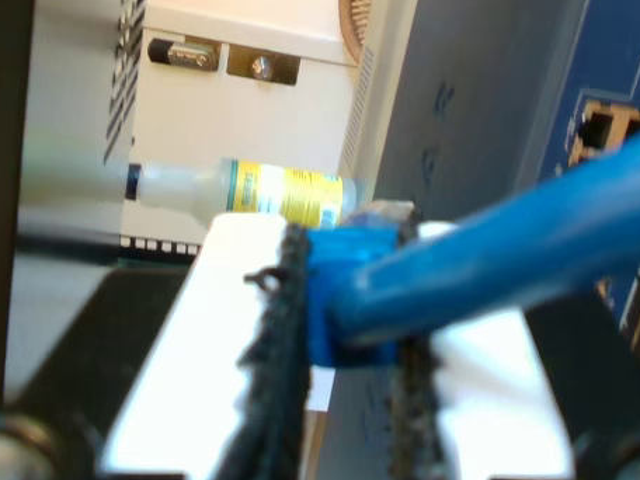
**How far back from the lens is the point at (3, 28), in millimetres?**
Around 242 mm.

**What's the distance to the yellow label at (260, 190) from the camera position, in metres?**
The yellow label at (260, 190) sits about 0.742 m away.

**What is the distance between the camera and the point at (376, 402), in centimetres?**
Roughly 42.7 cm from the viewpoint.

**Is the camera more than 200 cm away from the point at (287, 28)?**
yes

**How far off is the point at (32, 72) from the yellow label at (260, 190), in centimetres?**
Around 48.7 cm, point to point.

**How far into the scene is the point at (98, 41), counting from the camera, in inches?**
I'd estimate 15.3 in.

